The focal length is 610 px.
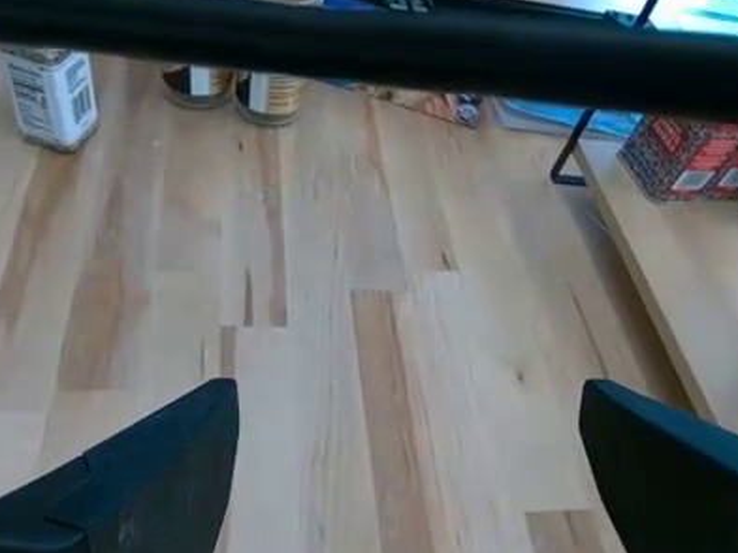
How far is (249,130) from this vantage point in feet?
1.680

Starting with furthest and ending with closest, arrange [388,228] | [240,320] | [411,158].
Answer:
[411,158]
[388,228]
[240,320]

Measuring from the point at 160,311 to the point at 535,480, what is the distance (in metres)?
0.254

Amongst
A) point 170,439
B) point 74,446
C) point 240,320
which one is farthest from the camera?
point 240,320

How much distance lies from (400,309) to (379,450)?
0.352 ft

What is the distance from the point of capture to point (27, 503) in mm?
61

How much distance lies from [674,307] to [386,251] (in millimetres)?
206

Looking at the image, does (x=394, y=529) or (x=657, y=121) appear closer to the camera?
(x=394, y=529)

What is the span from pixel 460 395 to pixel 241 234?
19.1 cm

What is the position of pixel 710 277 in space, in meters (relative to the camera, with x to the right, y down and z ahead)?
(0.252, 0.001, 0.451)

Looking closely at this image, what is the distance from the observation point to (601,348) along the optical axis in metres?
0.443

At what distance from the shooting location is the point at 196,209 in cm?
44.2

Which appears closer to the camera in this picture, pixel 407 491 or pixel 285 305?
pixel 407 491

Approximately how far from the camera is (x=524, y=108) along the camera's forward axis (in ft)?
1.942

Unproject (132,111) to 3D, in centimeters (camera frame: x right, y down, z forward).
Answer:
(-19.2, -13.4, 49.5)

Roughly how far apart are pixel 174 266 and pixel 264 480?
0.161 meters

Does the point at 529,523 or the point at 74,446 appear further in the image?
the point at 529,523

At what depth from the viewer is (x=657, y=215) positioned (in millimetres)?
484

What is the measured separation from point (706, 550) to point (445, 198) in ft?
1.474

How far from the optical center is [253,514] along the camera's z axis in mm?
315

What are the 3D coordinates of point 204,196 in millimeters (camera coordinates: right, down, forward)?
(-123, -59, 452)

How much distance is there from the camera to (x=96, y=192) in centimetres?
43.2

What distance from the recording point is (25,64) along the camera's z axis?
1.292 ft
